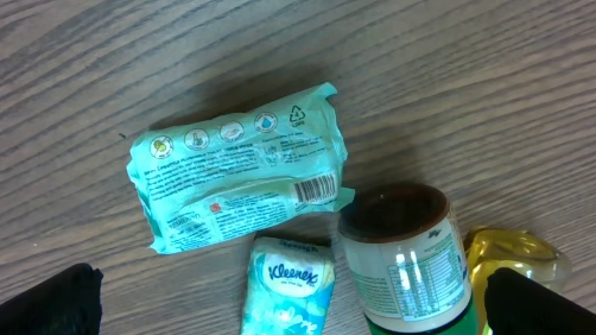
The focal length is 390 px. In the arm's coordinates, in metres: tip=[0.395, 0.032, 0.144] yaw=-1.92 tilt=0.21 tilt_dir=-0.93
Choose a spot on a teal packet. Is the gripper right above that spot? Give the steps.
Teal packet: pixel (236, 171)
Where the gripper would land: (278, 150)
Error right in the picture ≈ -0.022 m
Error up in the picture ≈ -0.011 m
Picture right, in the arm's axes = (cos(yaw), sin(yaw)) = (cos(-1.92), sin(-1.92)) = (-0.342, -0.940)
Picture up, in the arm's axes = (-sin(yaw), cos(yaw)) = (0.940, -0.342)
Move = error right × picture right + error up × picture up = -0.022 × (-0.342, -0.940) + (-0.011) × (0.940, -0.342) = (-0.003, 0.024) m
Goal = tip + move = (0.395, 0.032) + (-0.003, 0.024) = (0.392, 0.056) m
Distance to move = √((-0.003)² + 0.024²) = 0.024 m
Lined up (within 0.02 m)? 0.024 ≥ 0.02, so no
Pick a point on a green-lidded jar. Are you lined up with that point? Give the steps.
Green-lidded jar: pixel (399, 232)
Where the gripper would land: (278, 150)
Error right in the picture ≈ 0.061 m
Error up in the picture ≈ -0.035 m
Picture right, in the arm's axes = (cos(yaw), sin(yaw)) = (cos(-1.92), sin(-1.92)) = (-0.342, -0.940)
Picture up, in the arm's axes = (-sin(yaw), cos(yaw)) = (0.940, -0.342)
Move = error right × picture right + error up × picture up = 0.061 × (-0.342, -0.940) + (-0.035) × (0.940, -0.342) = (-0.054, -0.045) m
Goal = tip + move = (0.395, 0.032) + (-0.054, -0.045) = (0.341, -0.013) m
Distance to move = √((-0.054)² + (-0.045)²) = 0.070 m
Lined up (within 0.02 m)? 0.070 ≥ 0.02, so no
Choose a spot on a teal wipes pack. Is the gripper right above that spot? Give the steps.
Teal wipes pack: pixel (291, 276)
Where the gripper would land: (278, 150)
Error right in the picture ≈ 0.008 m
Error up in the picture ≈ -0.077 m
Picture right, in the arm's axes = (cos(yaw), sin(yaw)) = (cos(-1.92), sin(-1.92)) = (-0.342, -0.940)
Picture up, in the arm's axes = (-sin(yaw), cos(yaw)) = (0.940, -0.342)
Move = error right × picture right + error up × picture up = 0.008 × (-0.342, -0.940) + (-0.077) × (0.940, -0.342) = (-0.075, 0.019) m
Goal = tip + move = (0.395, 0.032) + (-0.075, 0.019) = (0.320, 0.051) m
Distance to move = √((-0.075)² + 0.019²) = 0.077 m
Lined up (within 0.02 m)? 0.077 ≥ 0.02, so no
